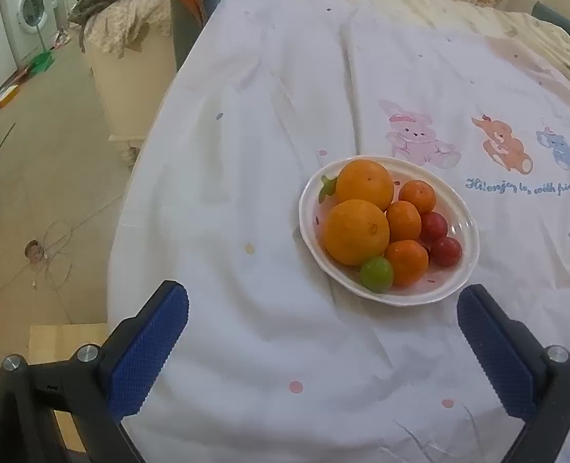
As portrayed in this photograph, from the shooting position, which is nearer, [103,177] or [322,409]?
[322,409]

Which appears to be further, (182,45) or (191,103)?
(182,45)

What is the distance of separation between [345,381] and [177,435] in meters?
0.135

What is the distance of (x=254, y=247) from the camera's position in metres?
0.284

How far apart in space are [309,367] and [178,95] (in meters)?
0.370

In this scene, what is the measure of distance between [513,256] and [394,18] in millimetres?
791

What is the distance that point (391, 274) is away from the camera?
26.5 centimetres

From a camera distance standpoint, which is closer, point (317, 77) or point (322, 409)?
point (322, 409)

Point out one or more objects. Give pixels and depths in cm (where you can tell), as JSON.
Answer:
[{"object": "floor", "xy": [35, 172]}, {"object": "sheet", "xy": [267, 151], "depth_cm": 36.9}, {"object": "white oval plate", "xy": [467, 234], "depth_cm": 30.9}, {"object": "green fruit", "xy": [377, 273], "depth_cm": 26.4}, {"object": "strawberry", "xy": [446, 252], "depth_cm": 28.9}]

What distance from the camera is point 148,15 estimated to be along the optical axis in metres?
0.573

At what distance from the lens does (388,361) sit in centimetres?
24.0

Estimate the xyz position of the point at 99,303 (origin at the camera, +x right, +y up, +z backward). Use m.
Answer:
(-0.509, -0.208, -0.754)

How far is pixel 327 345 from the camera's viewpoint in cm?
24.8

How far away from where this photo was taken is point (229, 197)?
0.300 metres

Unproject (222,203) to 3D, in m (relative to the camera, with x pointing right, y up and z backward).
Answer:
(-0.059, 0.025, -0.297)

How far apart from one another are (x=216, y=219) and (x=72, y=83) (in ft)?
6.050

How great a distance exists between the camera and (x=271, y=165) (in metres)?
0.356

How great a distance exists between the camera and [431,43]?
0.646 m
